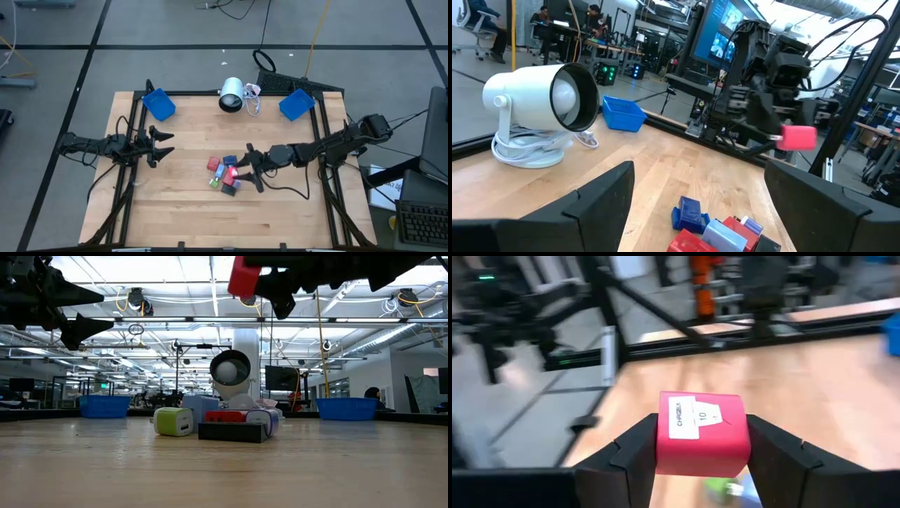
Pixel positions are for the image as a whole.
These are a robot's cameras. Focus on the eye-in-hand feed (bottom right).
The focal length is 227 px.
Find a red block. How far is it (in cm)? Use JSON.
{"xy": [701, 434], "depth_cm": 9.2}
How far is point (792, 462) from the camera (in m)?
0.064
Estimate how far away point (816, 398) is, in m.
0.370
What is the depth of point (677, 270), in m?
2.448
